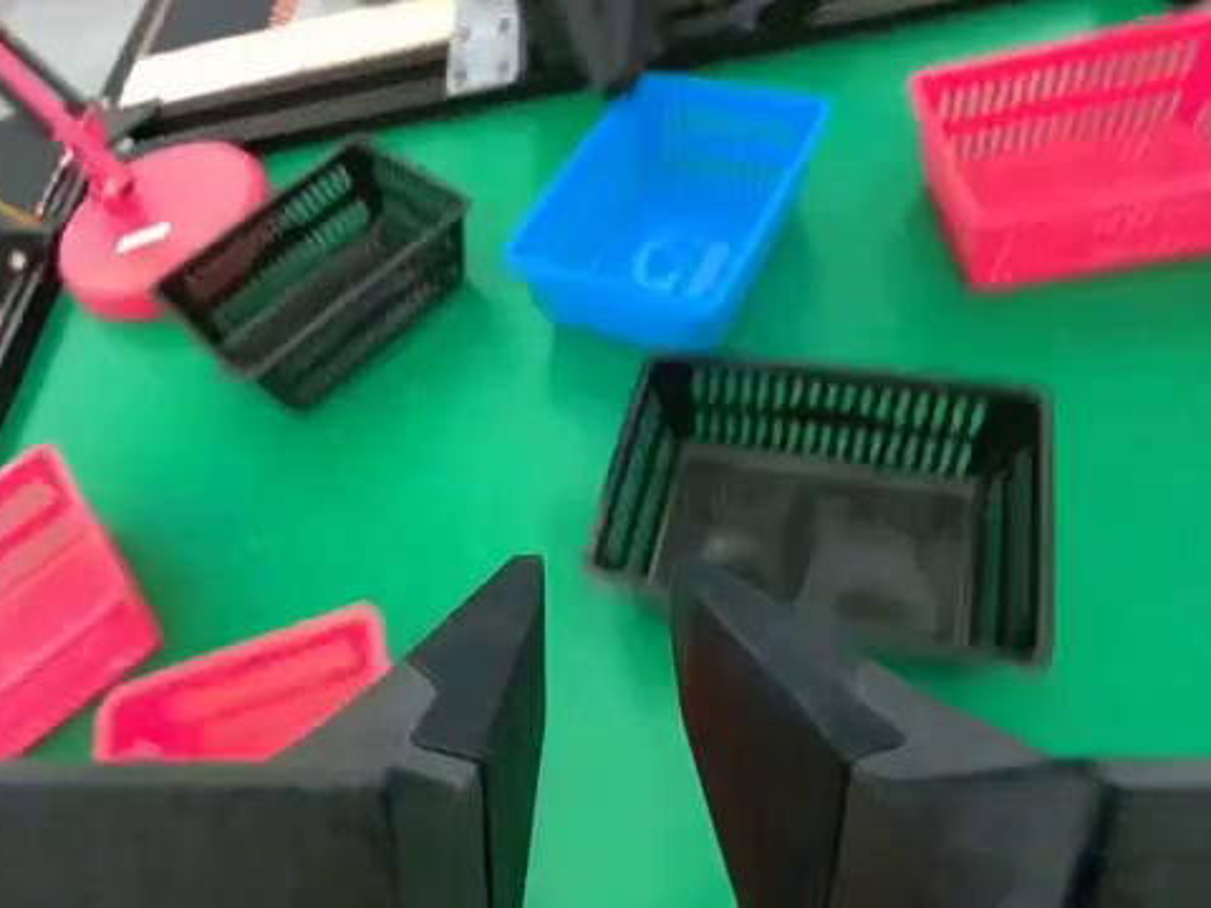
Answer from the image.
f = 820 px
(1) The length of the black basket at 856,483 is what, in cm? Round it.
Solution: The maximum extent of the black basket at 856,483 is roughly 16 centimetres.
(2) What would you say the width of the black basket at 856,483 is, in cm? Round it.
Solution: The width of the black basket at 856,483 is 9 centimetres.
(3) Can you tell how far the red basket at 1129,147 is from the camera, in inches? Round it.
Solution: The range from the camera to the red basket at 1129,147 is 17 inches.
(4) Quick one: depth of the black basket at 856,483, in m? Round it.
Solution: Seen from the camera, the black basket at 856,483 lies at a depth of 0.36 metres.
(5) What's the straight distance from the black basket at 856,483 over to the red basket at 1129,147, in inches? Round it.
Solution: The straight-line distance between the black basket at 856,483 and the red basket at 1129,147 is 10 inches.
